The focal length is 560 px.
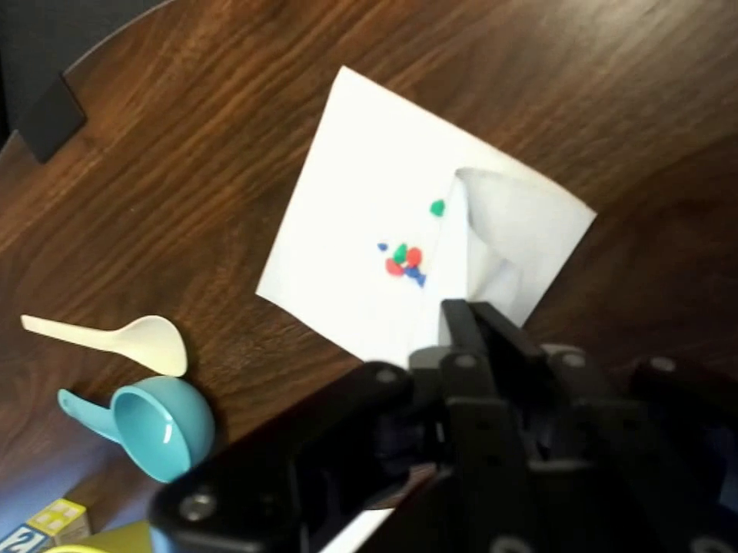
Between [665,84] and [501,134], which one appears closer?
[665,84]

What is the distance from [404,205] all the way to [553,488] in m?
0.165

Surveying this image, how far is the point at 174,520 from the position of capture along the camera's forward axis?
0.081m

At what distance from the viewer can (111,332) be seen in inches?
13.22

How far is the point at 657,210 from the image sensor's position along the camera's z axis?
20.4 centimetres

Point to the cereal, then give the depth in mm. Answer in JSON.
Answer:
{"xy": [401, 253], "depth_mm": 250}

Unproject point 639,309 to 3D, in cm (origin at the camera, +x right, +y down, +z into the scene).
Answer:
(10.5, 1.3, 21.8)

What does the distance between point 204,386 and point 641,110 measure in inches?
10.32

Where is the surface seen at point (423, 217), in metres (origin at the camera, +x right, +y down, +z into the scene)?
(0.023, -0.025, 0.240)

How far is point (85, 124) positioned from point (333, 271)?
157 mm

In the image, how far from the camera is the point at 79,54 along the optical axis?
1.080m

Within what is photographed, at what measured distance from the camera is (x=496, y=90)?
21.2 cm

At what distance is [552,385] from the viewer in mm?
117

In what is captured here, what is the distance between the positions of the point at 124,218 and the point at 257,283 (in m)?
0.087

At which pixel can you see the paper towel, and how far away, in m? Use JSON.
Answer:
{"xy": [349, 215], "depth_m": 0.254}

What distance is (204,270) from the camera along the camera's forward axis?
29.9 cm

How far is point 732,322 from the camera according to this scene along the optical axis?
207 millimetres

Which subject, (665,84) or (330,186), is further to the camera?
(330,186)

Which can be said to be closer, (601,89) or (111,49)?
(601,89)
